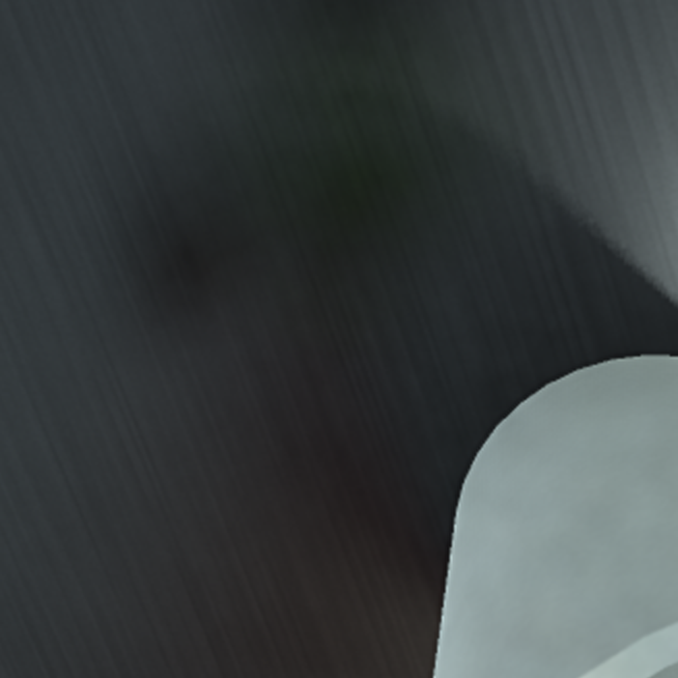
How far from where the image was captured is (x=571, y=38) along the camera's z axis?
0.158 metres

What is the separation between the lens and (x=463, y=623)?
12.6 cm

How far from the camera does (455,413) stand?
17.4cm

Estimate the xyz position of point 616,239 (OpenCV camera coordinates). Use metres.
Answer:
(0.039, -0.014, 0.166)

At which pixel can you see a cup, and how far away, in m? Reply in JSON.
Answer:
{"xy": [616, 587], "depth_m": 0.100}

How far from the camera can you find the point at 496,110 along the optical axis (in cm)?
16.1

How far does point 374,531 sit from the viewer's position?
180 millimetres

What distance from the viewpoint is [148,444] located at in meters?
0.177

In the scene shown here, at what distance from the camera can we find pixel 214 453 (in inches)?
6.96

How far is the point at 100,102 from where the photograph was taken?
0.161m
